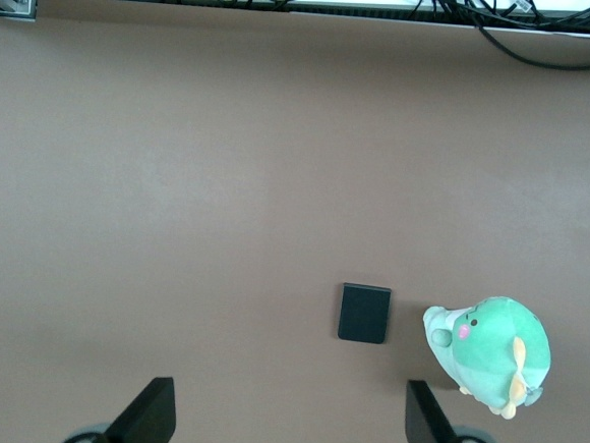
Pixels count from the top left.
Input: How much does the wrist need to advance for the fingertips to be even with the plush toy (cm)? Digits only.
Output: 24.9
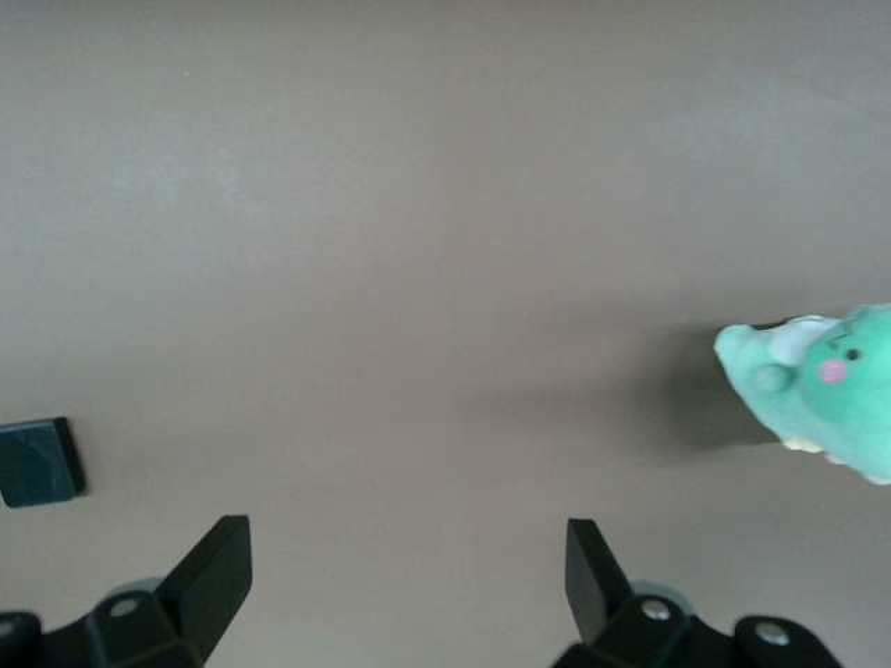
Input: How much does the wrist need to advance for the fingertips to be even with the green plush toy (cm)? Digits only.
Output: 21.6
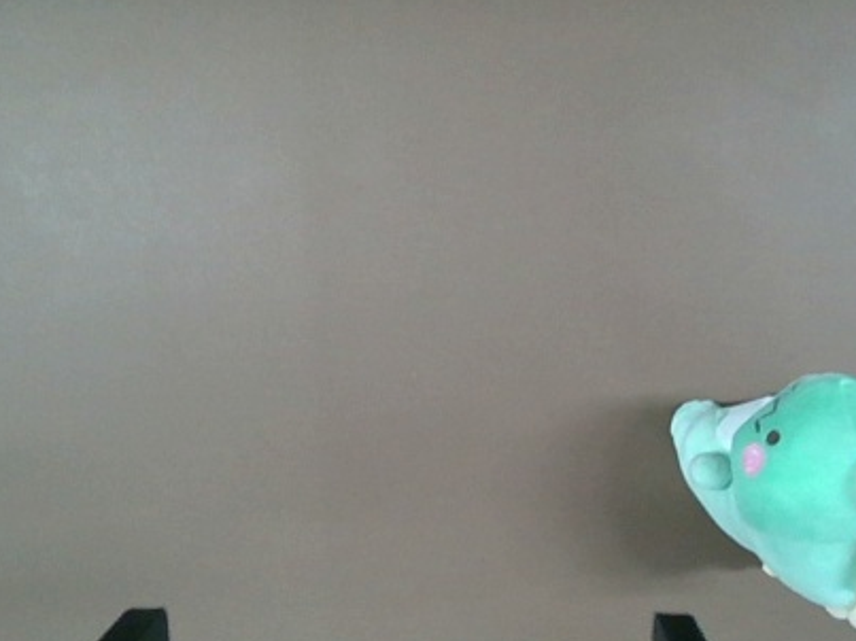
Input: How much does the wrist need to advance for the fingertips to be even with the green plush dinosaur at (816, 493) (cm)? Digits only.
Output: 24.2
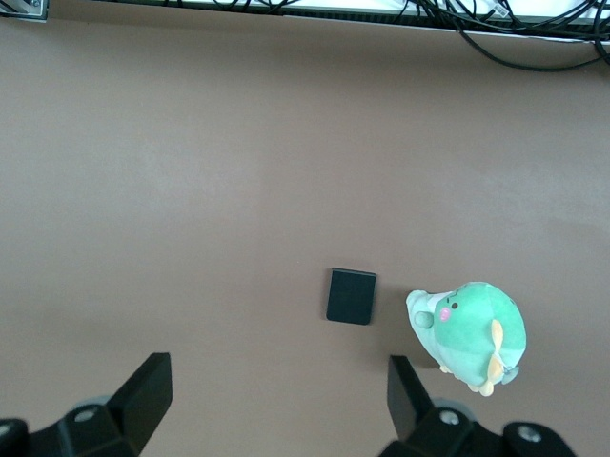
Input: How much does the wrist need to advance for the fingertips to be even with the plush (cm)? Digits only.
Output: 24.9
